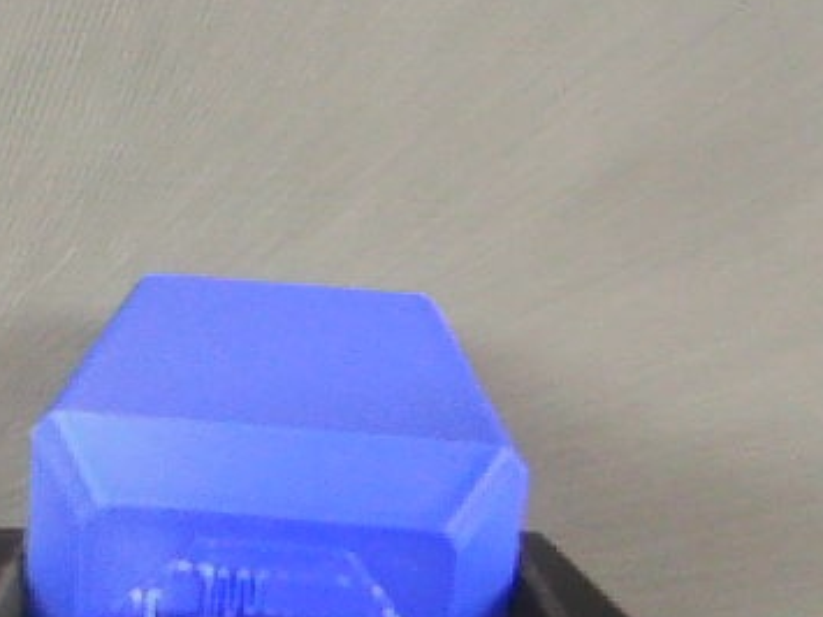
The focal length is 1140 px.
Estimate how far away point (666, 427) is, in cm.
24.4
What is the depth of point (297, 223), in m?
0.239
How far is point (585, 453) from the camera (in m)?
0.243
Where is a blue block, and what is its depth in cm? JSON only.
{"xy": [281, 476], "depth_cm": 11.0}
